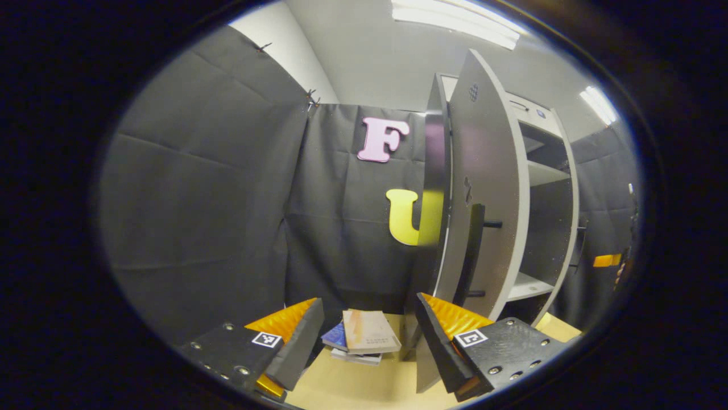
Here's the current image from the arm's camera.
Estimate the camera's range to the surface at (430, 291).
Maybe 0.391m.
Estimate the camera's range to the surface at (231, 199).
Maybe 0.536m.
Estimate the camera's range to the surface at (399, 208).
Maybe 0.915m.
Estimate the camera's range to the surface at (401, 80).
Maybe 1.707m.
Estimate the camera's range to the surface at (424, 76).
Maybe 1.540m.
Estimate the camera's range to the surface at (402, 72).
Maybe 1.558m.
